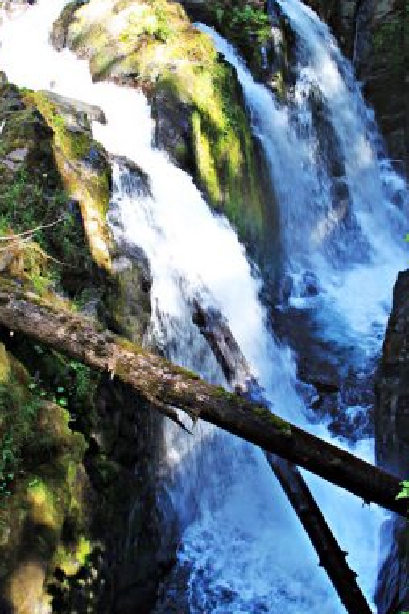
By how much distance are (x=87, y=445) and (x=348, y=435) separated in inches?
155

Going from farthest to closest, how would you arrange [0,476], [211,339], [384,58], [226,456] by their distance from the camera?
[384,58] → [226,456] → [211,339] → [0,476]

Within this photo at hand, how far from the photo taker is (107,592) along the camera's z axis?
5393 mm

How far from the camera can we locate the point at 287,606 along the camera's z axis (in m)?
6.33

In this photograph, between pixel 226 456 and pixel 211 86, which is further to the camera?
pixel 211 86

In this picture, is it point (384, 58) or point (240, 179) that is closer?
point (240, 179)

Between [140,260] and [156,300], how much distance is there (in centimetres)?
49

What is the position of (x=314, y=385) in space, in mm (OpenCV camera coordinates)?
(1504, 1068, 8855)

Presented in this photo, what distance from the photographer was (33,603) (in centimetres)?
445

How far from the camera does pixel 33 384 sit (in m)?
4.88

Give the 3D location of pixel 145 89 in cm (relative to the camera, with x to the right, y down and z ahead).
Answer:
(-87, -322, 950)

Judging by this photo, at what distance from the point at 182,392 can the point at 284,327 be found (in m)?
5.08

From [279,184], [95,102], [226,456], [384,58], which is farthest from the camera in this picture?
[384,58]

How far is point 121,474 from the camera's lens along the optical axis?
5.87m

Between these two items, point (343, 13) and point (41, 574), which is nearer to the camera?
point (41, 574)

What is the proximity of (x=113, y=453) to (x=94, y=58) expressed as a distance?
664cm

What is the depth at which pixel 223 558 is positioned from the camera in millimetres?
6910

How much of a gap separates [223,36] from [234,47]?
0.95 feet

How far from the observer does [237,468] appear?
25.0 ft

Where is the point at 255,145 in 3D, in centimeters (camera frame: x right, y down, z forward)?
(86, -272, 1082)

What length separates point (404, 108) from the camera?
13256mm

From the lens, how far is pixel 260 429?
4813 mm

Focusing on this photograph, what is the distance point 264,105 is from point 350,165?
230 cm
